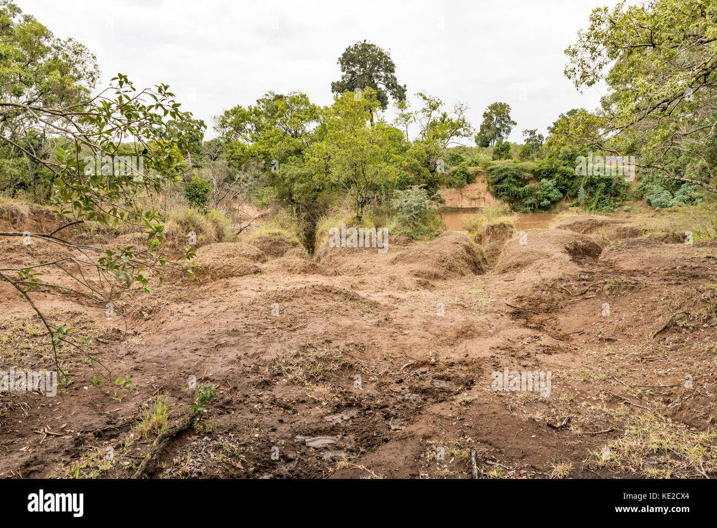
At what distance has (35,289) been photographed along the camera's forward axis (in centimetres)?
247

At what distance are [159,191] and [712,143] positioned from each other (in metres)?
13.1

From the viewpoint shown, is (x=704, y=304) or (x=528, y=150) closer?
(x=704, y=304)

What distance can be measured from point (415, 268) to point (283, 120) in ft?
42.8

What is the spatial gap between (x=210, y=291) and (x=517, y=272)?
26.0 ft

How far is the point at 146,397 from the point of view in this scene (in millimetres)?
3898

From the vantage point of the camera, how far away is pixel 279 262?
37.3ft

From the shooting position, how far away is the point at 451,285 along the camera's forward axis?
10.4 m

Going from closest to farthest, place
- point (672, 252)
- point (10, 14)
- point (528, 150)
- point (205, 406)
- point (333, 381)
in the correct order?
point (205, 406) < point (333, 381) < point (672, 252) < point (10, 14) < point (528, 150)

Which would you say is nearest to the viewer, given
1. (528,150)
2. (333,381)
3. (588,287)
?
(333,381)

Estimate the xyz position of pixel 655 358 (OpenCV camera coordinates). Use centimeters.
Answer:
(374, 120, 484)

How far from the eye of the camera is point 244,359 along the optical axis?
501 centimetres

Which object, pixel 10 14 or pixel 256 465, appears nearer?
pixel 256 465

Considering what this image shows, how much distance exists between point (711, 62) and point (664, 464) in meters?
4.55

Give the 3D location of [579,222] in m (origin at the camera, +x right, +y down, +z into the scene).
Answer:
(9.26, -1.73, 16.11)

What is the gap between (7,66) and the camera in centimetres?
1104

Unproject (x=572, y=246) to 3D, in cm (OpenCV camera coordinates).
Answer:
(648, -52, 1165)

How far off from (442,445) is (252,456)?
1.61m

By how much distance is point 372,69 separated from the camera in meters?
29.4

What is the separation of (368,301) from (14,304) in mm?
6235

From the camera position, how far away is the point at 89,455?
9.53ft

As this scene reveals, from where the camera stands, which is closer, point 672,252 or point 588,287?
point 588,287

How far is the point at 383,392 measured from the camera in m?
4.59
